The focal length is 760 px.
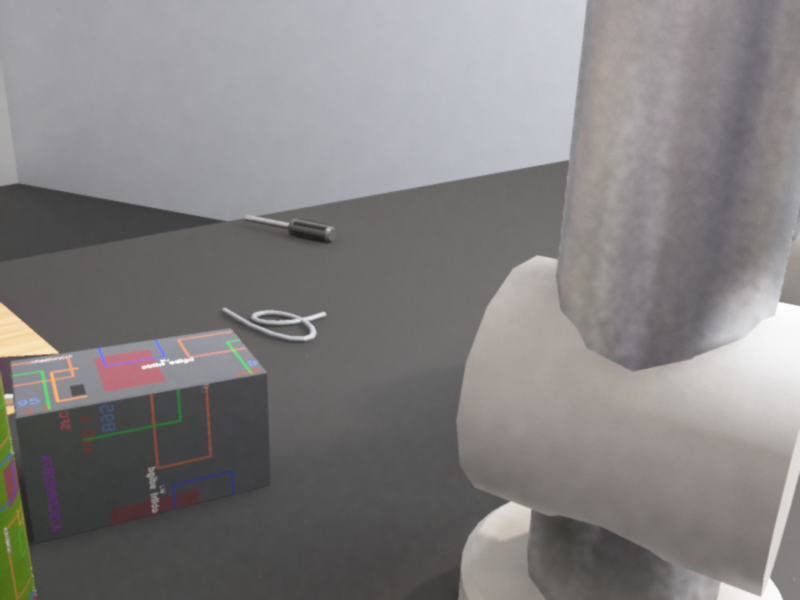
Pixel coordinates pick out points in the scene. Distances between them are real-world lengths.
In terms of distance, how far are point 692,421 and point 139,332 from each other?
1.668 ft

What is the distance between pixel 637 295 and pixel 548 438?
5.8 centimetres

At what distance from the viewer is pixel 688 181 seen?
0.228 m

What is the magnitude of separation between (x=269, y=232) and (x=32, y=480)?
24.46 inches

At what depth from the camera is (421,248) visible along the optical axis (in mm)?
913

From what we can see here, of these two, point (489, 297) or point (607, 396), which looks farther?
point (489, 297)

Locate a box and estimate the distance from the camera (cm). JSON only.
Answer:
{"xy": [139, 429], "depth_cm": 38.3}

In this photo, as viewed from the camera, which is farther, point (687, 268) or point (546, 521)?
point (546, 521)

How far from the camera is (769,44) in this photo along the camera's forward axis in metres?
0.215

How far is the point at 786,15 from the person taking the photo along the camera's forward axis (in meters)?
0.213

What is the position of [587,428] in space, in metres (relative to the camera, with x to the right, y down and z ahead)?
(0.063, 0.043, 0.255)

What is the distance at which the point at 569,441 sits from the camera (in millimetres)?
258

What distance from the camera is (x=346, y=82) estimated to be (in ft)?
9.914

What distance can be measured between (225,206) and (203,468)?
3.229 m

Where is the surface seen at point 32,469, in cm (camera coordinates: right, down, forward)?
(-17.7, 8.1, 36.4)

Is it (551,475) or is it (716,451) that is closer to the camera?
(716,451)

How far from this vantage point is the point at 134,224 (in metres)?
3.424

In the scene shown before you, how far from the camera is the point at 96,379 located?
0.392 metres
